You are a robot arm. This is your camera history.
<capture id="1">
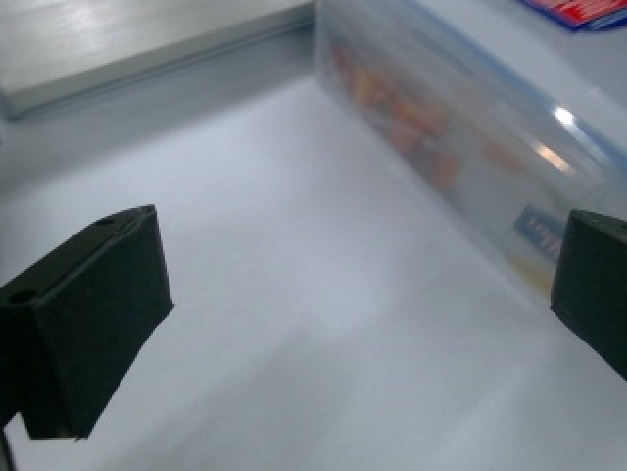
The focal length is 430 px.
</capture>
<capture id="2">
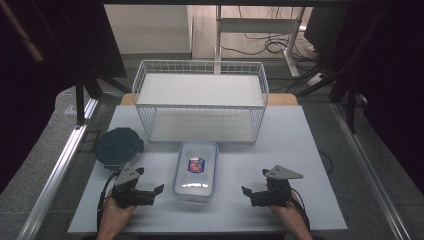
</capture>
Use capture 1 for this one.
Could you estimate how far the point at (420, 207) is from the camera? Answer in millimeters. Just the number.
185

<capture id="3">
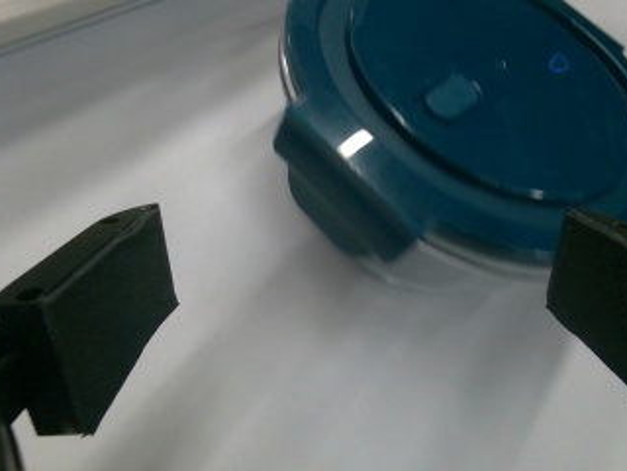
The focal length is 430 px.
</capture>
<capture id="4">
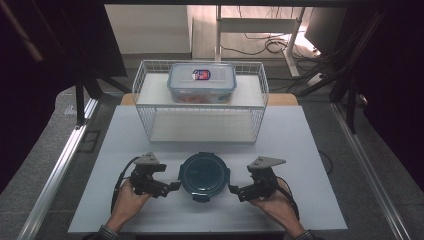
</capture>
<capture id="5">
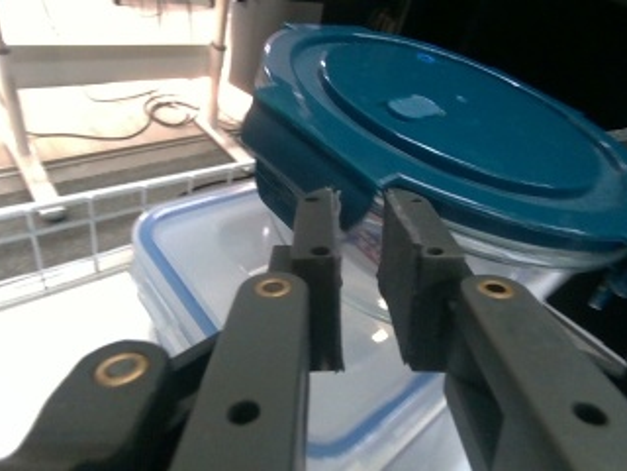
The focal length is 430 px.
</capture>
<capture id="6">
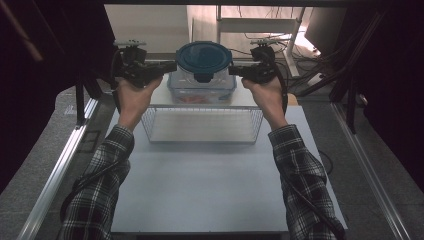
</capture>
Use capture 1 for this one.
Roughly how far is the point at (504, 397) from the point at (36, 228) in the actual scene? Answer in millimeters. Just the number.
179

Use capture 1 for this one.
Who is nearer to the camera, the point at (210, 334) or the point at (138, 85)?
point at (210, 334)

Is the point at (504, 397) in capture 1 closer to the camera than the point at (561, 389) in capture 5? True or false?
false

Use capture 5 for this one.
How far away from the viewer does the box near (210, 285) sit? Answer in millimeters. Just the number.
160

